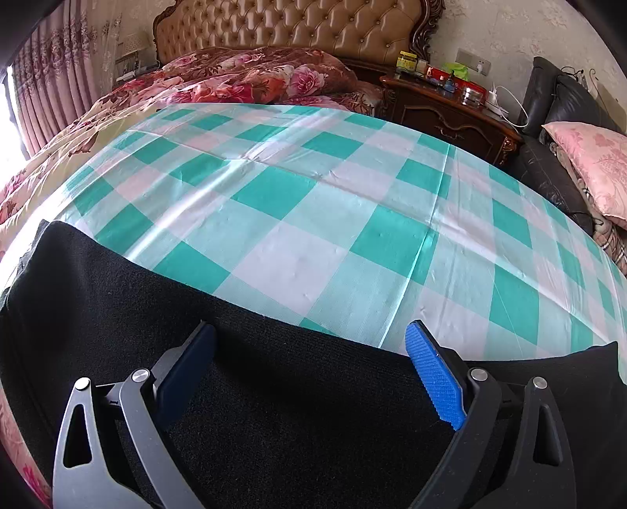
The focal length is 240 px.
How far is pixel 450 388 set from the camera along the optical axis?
6.5 centimetres

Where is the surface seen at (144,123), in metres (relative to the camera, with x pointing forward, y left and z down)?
(0.344, 0.348, -0.279)

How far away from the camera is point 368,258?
0.163 metres

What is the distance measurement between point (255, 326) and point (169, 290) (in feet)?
0.189

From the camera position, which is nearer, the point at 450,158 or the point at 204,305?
the point at 204,305

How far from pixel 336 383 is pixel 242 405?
46 mm

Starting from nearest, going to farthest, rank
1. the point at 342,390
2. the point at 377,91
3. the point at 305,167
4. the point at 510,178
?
1. the point at 342,390
2. the point at 305,167
3. the point at 510,178
4. the point at 377,91

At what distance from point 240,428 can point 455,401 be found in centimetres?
9.3

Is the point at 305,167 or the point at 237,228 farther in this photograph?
the point at 305,167

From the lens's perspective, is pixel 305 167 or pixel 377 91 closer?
pixel 305 167

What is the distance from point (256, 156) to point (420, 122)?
75.8cm

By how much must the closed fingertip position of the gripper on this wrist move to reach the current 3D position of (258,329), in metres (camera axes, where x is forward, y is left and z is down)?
(-0.018, 0.028, -0.003)

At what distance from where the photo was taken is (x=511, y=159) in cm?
63.4

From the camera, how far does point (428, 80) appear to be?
71.0 centimetres

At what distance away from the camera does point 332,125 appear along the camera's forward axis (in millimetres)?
304

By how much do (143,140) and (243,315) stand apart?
37.9cm

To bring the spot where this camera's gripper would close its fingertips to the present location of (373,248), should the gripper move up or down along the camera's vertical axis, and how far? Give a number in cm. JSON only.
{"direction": "up", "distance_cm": 4.4}

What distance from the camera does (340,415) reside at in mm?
95

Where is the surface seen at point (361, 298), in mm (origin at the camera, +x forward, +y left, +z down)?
(144, -28, 23)

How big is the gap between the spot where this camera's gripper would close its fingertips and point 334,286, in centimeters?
3.0

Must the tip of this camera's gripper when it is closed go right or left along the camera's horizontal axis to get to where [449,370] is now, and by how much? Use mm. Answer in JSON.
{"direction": "right", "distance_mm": 48}

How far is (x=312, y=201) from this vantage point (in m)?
0.197

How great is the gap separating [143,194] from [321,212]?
0.654 feet

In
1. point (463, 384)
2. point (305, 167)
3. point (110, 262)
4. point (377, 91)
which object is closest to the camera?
point (463, 384)

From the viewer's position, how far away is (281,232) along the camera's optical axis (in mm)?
175

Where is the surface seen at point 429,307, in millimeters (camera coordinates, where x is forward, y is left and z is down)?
(140, -73, 30)

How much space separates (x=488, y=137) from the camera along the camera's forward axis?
0.631m
